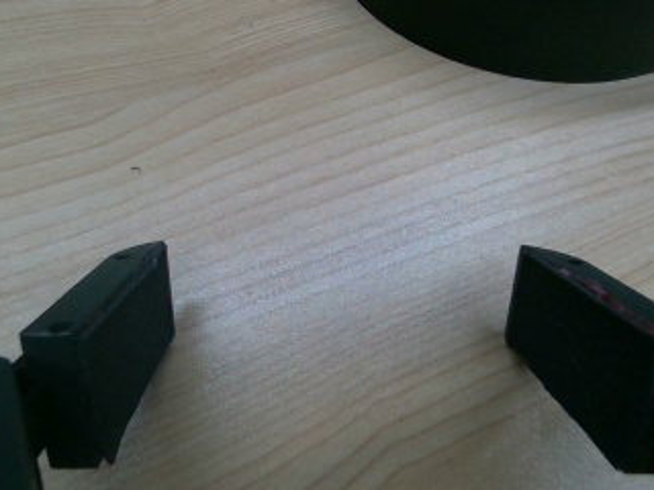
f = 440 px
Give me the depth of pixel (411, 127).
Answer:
roughly 136 millimetres
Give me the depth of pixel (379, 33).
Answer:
roughly 156 millimetres
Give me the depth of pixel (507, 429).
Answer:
roughly 97 millimetres
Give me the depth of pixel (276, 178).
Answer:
roughly 124 millimetres
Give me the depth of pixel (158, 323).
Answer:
roughly 81 millimetres
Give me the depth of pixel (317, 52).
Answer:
roughly 150 millimetres
